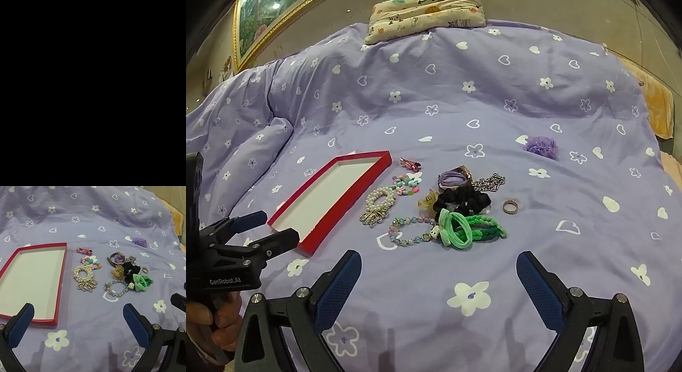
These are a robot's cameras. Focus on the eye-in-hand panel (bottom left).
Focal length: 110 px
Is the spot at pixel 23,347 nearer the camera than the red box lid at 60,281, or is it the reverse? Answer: the spot at pixel 23,347
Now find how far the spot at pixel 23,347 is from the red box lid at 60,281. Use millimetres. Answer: 164 mm
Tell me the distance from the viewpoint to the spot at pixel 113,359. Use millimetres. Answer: 139 mm
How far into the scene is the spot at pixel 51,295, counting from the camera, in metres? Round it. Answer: 0.23 m
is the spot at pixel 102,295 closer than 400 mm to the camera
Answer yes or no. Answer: yes
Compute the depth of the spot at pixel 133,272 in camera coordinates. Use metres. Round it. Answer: 0.30 m
